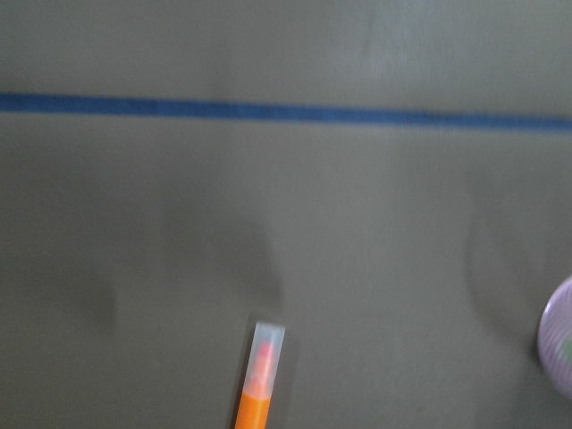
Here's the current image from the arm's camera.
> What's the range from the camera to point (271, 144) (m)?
0.243 m
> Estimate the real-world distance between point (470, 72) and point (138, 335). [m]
0.255 m
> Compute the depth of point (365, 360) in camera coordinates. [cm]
24.5 cm
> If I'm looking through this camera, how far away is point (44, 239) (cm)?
22.2 cm
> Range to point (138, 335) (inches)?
8.9 in
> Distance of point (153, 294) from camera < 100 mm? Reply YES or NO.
NO
